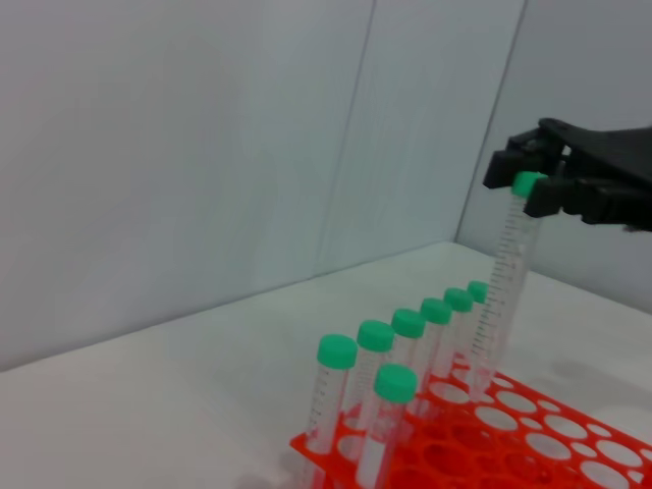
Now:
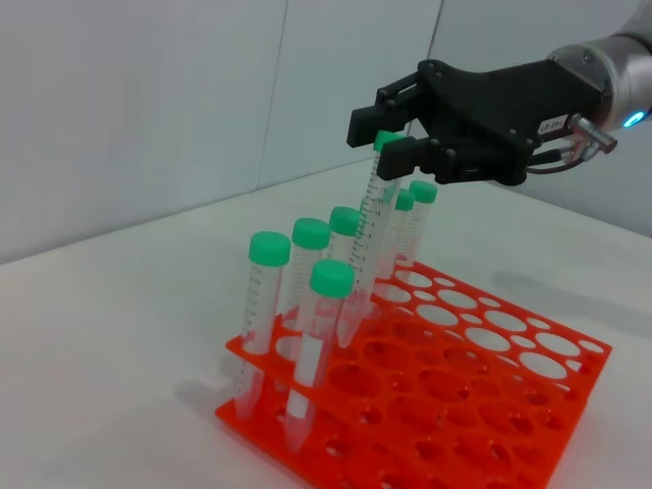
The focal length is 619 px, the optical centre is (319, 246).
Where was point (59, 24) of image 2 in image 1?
[150, 134]
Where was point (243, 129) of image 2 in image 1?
[305, 221]
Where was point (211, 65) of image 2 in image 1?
[279, 165]
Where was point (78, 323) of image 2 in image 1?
[149, 410]
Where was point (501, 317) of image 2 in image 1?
[561, 422]
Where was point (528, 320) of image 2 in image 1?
[588, 426]
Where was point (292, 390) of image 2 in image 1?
out of view
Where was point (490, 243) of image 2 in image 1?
[547, 339]
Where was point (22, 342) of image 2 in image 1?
[99, 427]
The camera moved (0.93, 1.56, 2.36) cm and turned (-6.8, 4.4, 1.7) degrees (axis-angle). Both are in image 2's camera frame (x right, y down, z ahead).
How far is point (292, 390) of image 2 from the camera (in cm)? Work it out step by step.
Same point in image 1: out of view, so can't triangulate
Estimated depth ≈ 32.0 cm
